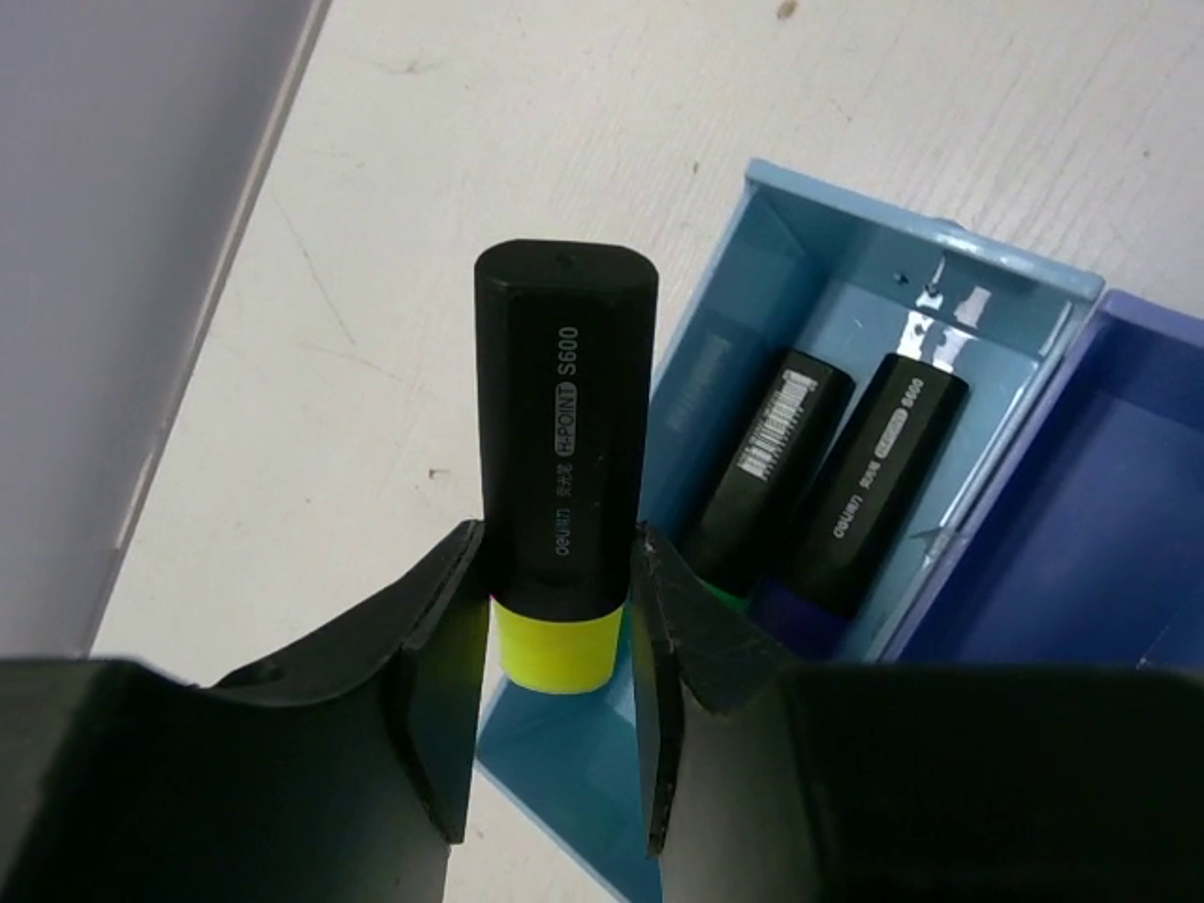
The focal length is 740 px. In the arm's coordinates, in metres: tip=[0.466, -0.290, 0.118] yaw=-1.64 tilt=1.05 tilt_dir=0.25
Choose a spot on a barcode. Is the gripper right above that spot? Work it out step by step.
Barcode: at (759, 459)
Spot straight below the gripper: (561, 541)
Gap right in the picture ≈ 0.018 m
Gap up in the picture ≈ 0.021 m
Picture right, in the arm's axes = (cos(yaw), sin(yaw)) = (cos(-1.64), sin(-1.64)) = (-0.069, -0.998)
Picture up, in the arm's axes = (-sin(yaw), cos(yaw)) = (0.998, -0.069)
Move = gap right · picture right + gap up · picture up = 0.018 · (-0.069, -0.998) + 0.021 · (0.998, -0.069) = (0.020, -0.019) m
Target = tip + move = (0.466, -0.290) + (0.020, -0.019) = (0.486, -0.309) m
Length of the move = √(0.020² + (-0.019)²) = 0.028 m
Lined up (within 0.02 m)? 0.028 ≥ 0.02, so no
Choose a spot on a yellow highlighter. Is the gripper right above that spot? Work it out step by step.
Yellow highlighter: at (567, 309)
Spot straight below the gripper: (561, 541)
Gap right in the picture ≈ 0.028 m
Gap up in the picture ≈ 0.032 m
Picture right, in the arm's axes = (cos(yaw), sin(yaw)) = (cos(-1.64), sin(-1.64)) = (-0.069, -0.998)
Picture up, in the arm's axes = (-sin(yaw), cos(yaw)) = (0.998, -0.069)
Move = gap right · picture right + gap up · picture up = 0.028 · (-0.069, -0.998) + 0.032 · (0.998, -0.069) = (0.030, -0.030) m
Target = tip + move = (0.466, -0.290) + (0.030, -0.030) = (0.496, -0.320) m
Length of the move = √(0.030² + (-0.030)²) = 0.042 m
Lined up (within 0.02 m)? 0.042 ≥ 0.02, so no
